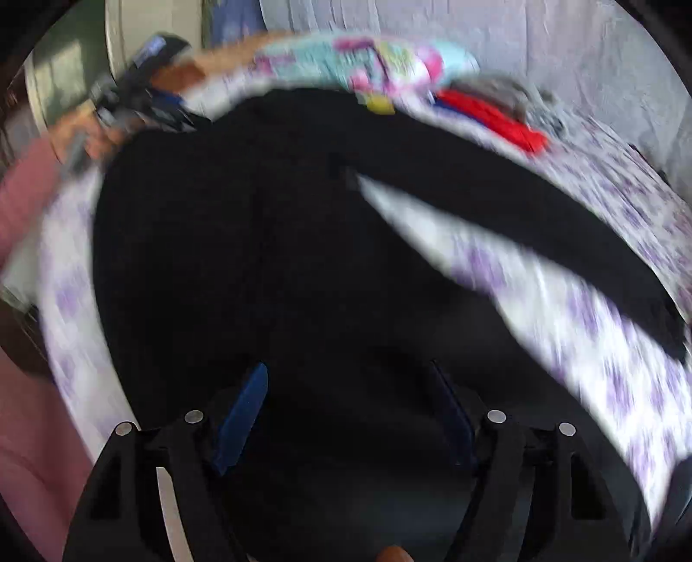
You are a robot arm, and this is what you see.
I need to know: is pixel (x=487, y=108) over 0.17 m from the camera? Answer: yes
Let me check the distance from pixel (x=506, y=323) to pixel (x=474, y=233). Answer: approximately 0.064 m
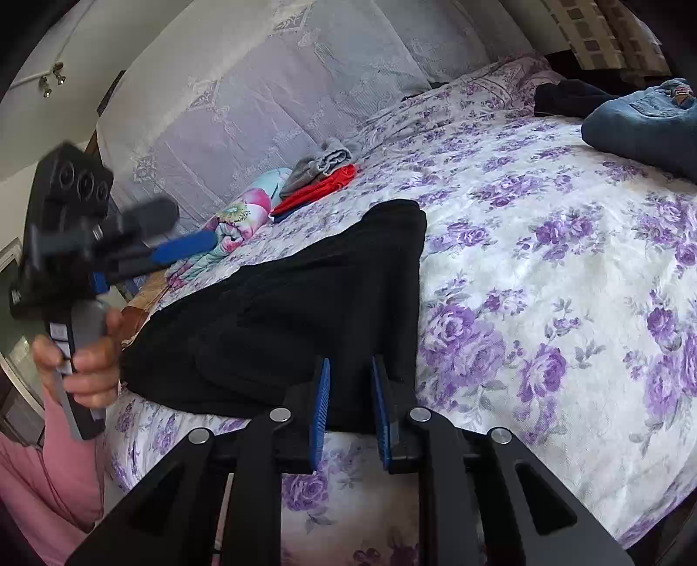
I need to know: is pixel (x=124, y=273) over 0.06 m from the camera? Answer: yes
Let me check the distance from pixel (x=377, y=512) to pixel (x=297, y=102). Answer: approximately 1.022 m
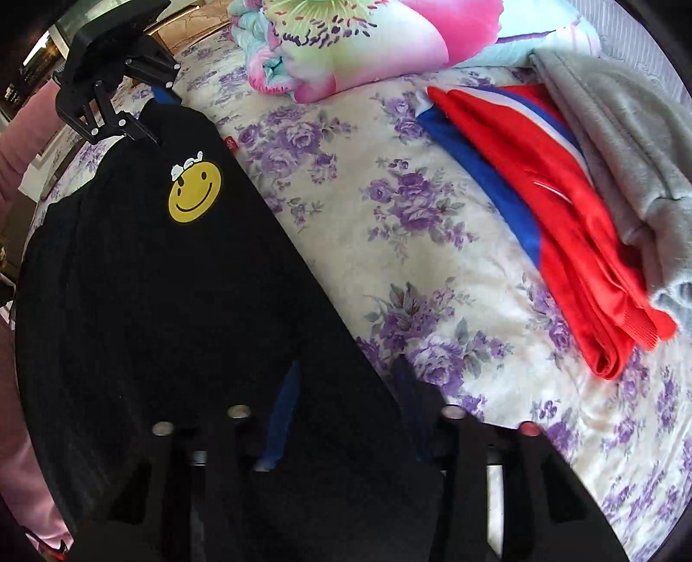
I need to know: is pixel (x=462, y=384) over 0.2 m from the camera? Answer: no
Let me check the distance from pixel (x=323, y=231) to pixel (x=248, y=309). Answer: approximately 0.047 m
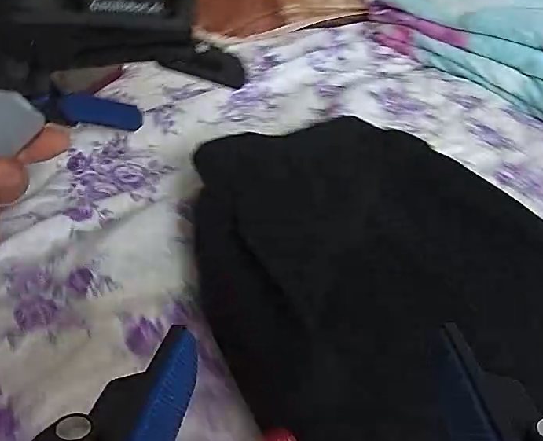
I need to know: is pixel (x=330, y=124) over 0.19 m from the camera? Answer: yes
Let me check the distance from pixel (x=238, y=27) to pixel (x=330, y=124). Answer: approximately 0.327 m
